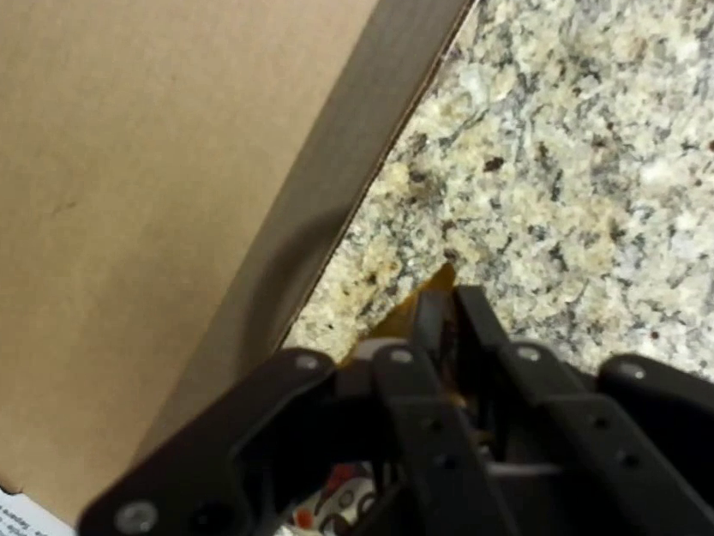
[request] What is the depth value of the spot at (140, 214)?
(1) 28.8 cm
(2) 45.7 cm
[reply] 1
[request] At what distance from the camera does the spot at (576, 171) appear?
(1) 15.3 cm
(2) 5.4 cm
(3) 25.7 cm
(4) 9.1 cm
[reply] 3
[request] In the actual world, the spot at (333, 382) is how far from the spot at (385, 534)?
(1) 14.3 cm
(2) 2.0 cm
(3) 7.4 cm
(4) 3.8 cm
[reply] 4
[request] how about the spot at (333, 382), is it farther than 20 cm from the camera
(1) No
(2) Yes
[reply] 1
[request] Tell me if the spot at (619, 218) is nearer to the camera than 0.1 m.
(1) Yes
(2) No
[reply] 2
